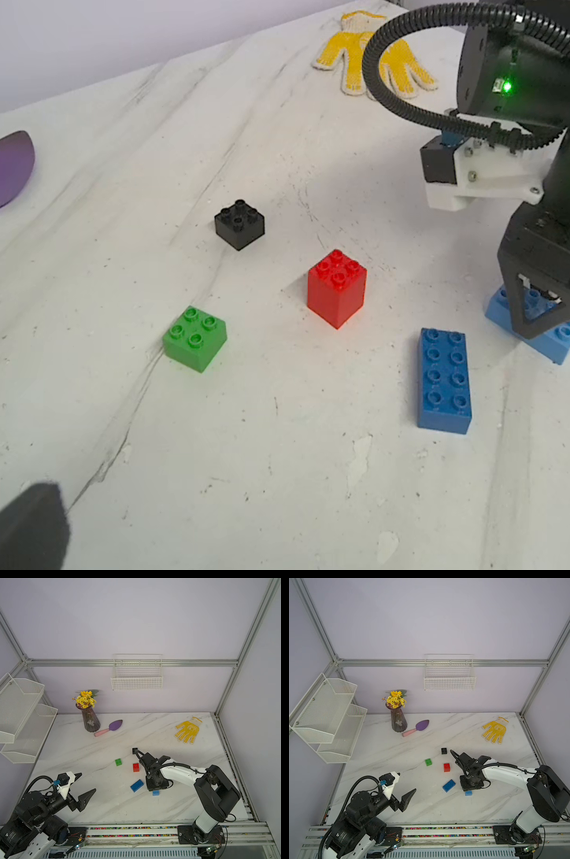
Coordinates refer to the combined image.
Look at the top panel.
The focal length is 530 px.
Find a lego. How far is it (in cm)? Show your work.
Pixel: (336, 288)
Edges: (312, 312), (360, 264)
Apparent size = √((360 − 312)² + (312 − 264)²) = 68 px
True size ≈ 5.3 cm
Depth = focal length × true size / apparent size = 530 × 5.3 / 68 = 41.3 cm
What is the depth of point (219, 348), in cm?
38.4
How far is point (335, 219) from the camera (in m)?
0.503
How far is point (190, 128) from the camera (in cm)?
60.2
